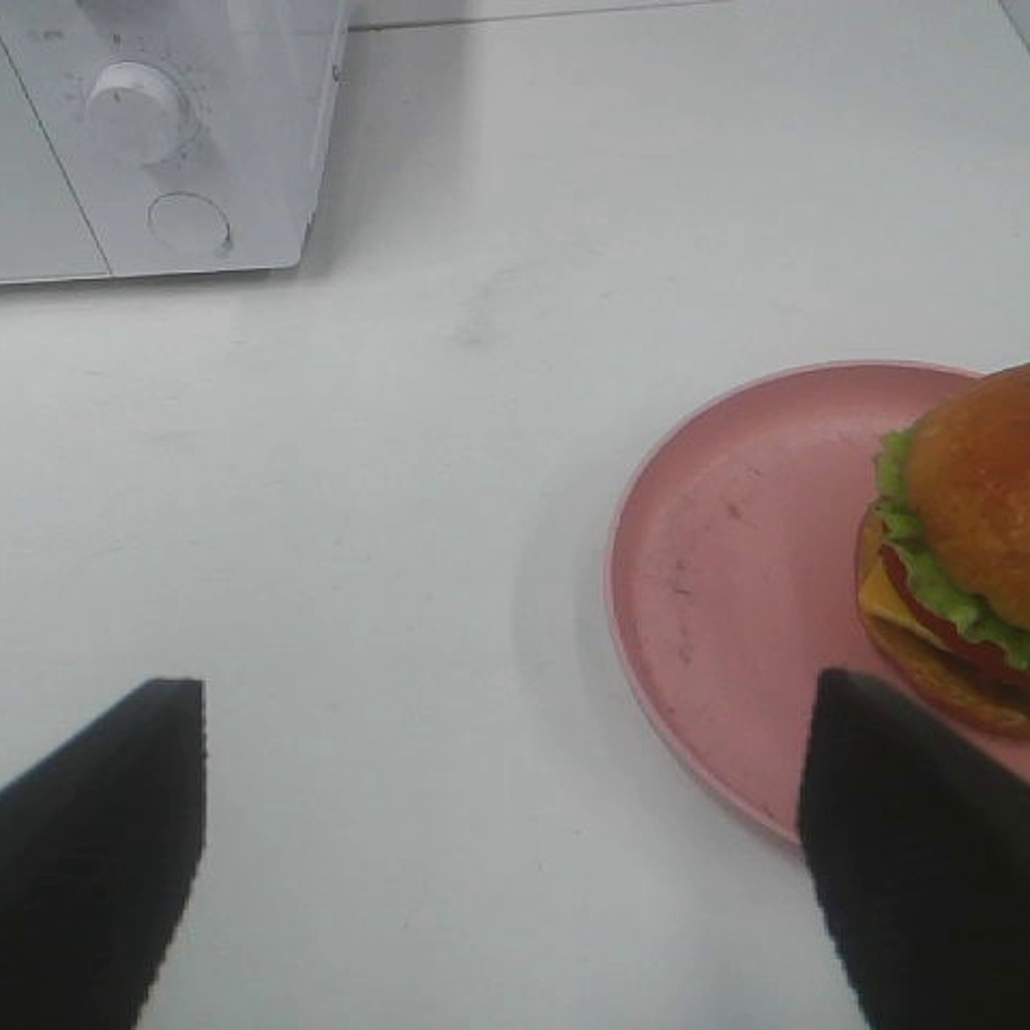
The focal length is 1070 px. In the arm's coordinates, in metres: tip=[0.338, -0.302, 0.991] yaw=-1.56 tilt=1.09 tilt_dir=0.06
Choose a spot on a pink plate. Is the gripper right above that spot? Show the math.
Pink plate: pixel (741, 580)
Where the gripper would land: below the image
Offset right in the image ≈ 0.074 m
Offset up in the image ≈ 0.177 m
Image right, in the arm's axes = (cos(yaw), sin(yaw)) = (cos(-1.56), sin(-1.56)) = (0.011, -1.000)
Image up, in the arm's axes = (-sin(yaw), cos(yaw)) = (1.000, 0.011)
Move = offset right × image right + offset up × image up = 0.074 × (0.011, -1.000) + 0.177 × (1.000, 0.011) = (0.178, -0.072) m
Target = tip + move = (0.338, -0.302) + (0.178, -0.072) = (0.516, -0.374) m
Length of the move = √(0.178² + (-0.072)²) = 0.192 m
Lined up (within 0.02 m)? 0.192 ≥ 0.02, so no
